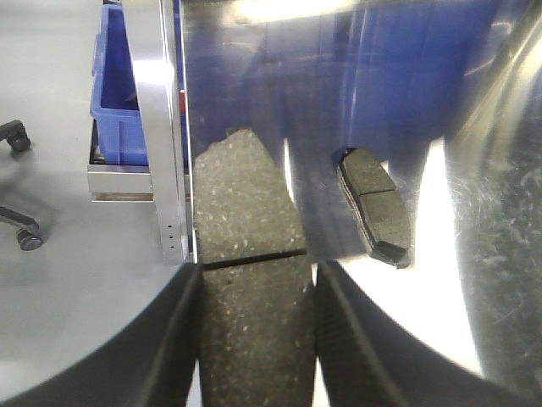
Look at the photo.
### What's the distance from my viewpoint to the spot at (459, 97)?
About 44.0 centimetres

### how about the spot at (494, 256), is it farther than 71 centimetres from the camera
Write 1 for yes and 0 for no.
0

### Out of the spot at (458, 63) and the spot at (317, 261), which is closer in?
The spot at (317, 261)

